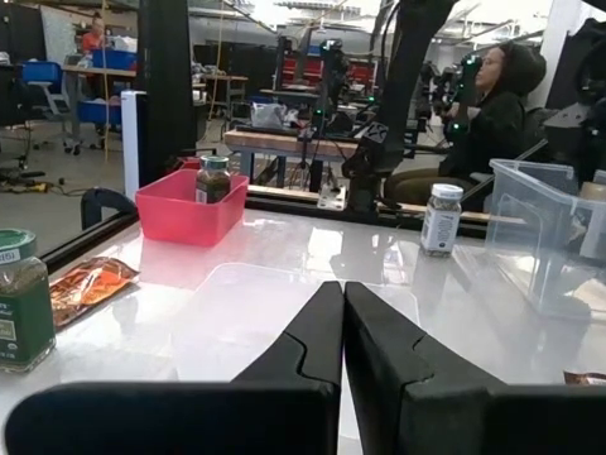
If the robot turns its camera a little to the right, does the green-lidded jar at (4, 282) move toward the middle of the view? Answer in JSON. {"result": "no"}
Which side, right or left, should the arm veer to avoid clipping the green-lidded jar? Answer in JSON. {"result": "right"}
